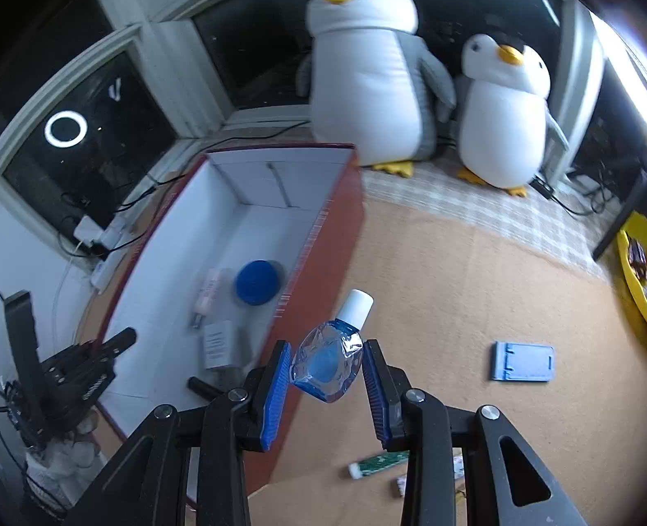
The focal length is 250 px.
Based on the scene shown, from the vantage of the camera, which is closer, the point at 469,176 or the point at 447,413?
the point at 447,413

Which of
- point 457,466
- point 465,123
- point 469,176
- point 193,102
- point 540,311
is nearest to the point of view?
point 457,466

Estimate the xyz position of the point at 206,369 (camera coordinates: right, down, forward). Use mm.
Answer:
(-115, 102, 215)

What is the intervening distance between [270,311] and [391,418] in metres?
0.205

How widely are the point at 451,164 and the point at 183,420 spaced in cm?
39.6

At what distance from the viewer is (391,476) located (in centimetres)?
15.5

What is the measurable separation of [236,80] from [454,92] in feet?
1.644

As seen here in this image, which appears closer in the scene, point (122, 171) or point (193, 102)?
point (122, 171)

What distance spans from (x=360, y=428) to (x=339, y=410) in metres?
0.025

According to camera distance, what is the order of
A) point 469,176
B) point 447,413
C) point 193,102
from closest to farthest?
1. point 447,413
2. point 469,176
3. point 193,102

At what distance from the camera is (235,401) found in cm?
7.1

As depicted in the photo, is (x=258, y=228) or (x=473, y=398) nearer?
(x=473, y=398)

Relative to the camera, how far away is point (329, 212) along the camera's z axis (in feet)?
0.584

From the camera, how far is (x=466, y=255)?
24.4 cm

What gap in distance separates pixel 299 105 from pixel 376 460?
56.8 cm

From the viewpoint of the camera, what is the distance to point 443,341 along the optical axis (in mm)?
207

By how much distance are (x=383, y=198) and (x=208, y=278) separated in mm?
233

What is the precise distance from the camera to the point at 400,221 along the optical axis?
28.1 cm

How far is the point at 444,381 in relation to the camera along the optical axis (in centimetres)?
18.8

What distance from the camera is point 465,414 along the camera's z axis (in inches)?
2.56

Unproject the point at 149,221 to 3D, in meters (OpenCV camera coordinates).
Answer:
(-0.338, -0.088, 0.406)

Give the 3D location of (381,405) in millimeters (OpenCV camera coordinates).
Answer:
(19, 46, 72)

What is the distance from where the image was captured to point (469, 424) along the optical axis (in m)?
0.061
